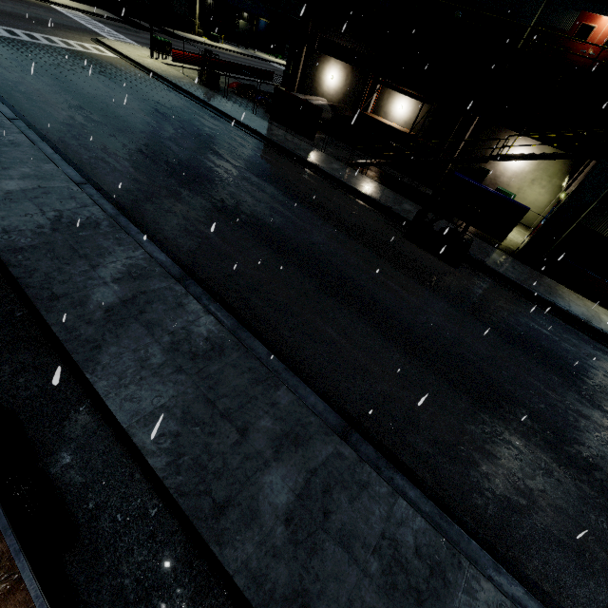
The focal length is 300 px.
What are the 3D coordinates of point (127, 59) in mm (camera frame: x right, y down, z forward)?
(-13795, -19149, 23797)

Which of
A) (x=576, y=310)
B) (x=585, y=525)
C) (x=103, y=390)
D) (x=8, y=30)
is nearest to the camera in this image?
(x=103, y=390)

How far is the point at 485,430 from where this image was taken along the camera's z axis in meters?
6.90

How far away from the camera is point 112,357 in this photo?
210 inches

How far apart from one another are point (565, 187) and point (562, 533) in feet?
69.8

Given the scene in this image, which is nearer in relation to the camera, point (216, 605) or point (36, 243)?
point (216, 605)

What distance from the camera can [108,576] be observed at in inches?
148

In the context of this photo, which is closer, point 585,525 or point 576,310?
point 585,525

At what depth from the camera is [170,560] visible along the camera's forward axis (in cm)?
401

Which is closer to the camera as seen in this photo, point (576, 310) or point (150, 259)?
point (150, 259)

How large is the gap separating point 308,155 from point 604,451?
17.8 metres

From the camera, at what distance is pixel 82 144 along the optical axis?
1138cm

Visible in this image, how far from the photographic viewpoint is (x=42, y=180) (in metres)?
8.55

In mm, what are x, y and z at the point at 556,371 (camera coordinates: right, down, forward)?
(7817, 2105, 9422)

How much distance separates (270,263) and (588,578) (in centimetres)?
927

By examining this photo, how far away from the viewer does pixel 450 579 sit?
436cm

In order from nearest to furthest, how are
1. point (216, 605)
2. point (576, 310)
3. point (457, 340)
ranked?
point (216, 605), point (457, 340), point (576, 310)

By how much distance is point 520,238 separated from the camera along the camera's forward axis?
18516 mm

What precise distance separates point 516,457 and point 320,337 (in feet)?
16.3

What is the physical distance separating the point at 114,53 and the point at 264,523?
33.4m

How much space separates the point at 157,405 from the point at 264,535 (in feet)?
8.28

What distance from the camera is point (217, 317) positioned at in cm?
667

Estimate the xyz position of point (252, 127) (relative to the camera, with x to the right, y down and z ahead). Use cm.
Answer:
(-321, -1091, 1883)
